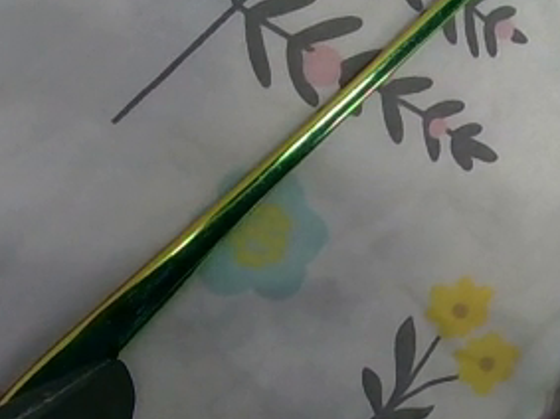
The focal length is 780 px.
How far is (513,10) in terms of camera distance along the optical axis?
0.157m

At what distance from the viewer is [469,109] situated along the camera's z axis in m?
0.158

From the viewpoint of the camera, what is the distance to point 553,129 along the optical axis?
0.535ft

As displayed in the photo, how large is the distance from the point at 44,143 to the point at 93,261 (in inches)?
0.89

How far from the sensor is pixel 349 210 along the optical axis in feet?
0.512

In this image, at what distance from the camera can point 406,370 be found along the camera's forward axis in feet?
0.540

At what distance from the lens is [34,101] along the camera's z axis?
14.1 cm

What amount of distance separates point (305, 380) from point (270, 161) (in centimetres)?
4.6

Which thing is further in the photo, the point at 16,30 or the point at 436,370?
the point at 436,370

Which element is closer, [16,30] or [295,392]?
[16,30]

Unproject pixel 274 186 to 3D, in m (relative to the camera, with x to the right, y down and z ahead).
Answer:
(-0.001, -0.004, 0.152)

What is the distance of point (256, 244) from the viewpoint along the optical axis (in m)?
0.153

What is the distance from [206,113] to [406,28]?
4.2 cm

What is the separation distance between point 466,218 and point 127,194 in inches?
2.70

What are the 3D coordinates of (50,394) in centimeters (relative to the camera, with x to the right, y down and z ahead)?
(-3.6, 3.0, 12.7)

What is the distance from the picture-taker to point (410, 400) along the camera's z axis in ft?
0.544

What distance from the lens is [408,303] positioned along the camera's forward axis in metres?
0.162

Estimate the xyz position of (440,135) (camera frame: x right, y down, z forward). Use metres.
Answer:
(0.033, -0.015, 0.158)

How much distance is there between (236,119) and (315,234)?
27mm

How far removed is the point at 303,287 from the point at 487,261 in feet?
0.135
